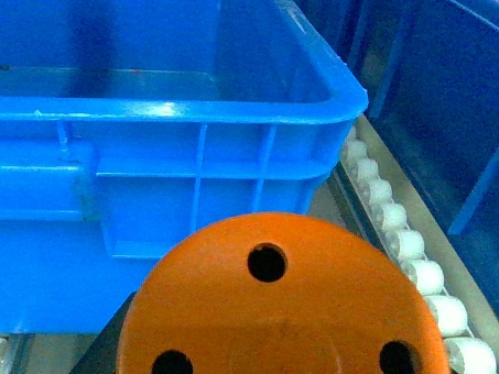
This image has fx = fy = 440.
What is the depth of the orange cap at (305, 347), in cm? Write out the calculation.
Physical size ≈ 4.8 cm
Opposite edges: (118, 347), (444, 347)
Size in the image = 444 - 118 = 326 px
Distance from the camera = focal length * physical size / size in the image = 440 * 4.8 / 326 = 6.5 cm
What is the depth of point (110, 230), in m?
0.18
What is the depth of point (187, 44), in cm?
53.3
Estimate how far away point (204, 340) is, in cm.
6.4
